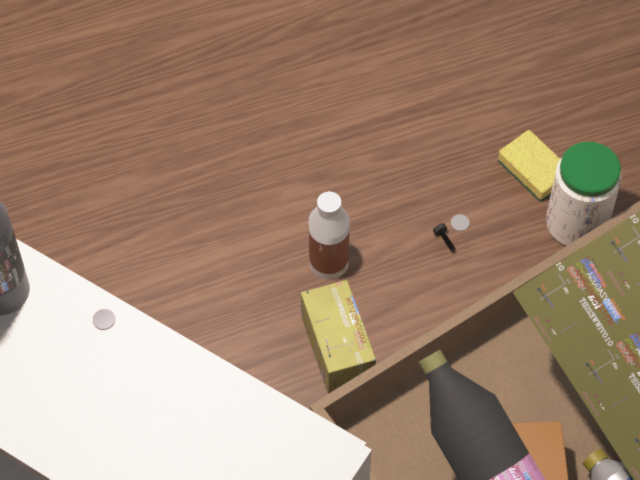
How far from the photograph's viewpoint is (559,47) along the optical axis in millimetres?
2513

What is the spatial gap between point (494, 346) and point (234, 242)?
376 mm

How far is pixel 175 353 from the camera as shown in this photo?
1.761 metres

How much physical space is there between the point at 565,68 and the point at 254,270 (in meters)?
0.547

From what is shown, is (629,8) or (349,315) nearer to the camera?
(349,315)

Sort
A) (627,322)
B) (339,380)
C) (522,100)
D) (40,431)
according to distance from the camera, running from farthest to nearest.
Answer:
(522,100) → (339,380) → (627,322) → (40,431)

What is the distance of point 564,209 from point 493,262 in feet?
0.413

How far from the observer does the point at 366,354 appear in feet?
7.182

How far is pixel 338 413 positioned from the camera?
7.185 ft

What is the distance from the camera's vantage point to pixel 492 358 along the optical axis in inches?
88.98

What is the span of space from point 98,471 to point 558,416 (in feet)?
2.411

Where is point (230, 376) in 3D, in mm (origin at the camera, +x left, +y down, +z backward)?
(89, 136, -1748)

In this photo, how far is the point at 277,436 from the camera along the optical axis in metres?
1.715

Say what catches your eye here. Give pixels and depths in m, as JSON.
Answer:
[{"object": "bottle", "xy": [329, 237], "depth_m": 2.228}, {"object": "coin", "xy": [460, 222], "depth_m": 2.364}]

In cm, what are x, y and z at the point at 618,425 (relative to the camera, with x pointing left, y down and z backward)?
(-35.3, 21.9, -207.1)

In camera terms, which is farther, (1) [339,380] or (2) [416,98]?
(2) [416,98]

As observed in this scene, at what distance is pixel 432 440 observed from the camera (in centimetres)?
220.3

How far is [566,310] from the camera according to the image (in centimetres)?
207.6
